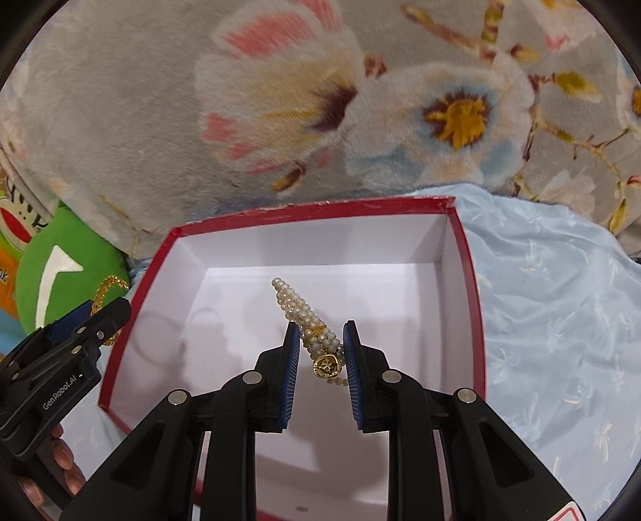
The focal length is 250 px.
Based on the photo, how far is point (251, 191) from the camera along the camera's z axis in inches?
11.44

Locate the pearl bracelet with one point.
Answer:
(299,309)

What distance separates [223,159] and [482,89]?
0.905 feet

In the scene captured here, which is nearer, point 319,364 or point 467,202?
point 319,364

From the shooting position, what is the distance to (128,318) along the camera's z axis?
134mm

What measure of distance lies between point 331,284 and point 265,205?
0.137 meters

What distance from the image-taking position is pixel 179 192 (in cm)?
28.6

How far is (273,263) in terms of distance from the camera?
29.6cm

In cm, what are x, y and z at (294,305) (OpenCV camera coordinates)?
(-1.6, 2.1, 14.0)

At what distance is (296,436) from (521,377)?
22.2 cm

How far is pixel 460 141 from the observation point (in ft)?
0.643

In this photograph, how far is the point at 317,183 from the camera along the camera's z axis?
27.5 centimetres

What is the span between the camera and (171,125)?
0.195 metres

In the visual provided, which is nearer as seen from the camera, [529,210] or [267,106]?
[267,106]

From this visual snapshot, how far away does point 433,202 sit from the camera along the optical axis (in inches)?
7.29

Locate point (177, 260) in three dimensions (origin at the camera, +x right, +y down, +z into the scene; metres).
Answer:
(-0.190, -0.011, 0.287)

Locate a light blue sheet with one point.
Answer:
[553,305]

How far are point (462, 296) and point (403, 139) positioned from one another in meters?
0.160
